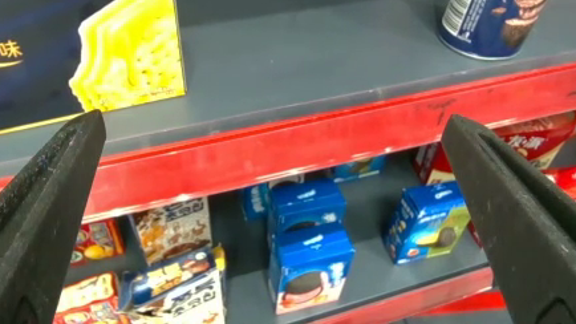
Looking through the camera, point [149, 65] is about 10.5 in away.
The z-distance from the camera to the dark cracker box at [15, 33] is 8.7 in.
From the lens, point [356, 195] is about 29.5 in away.
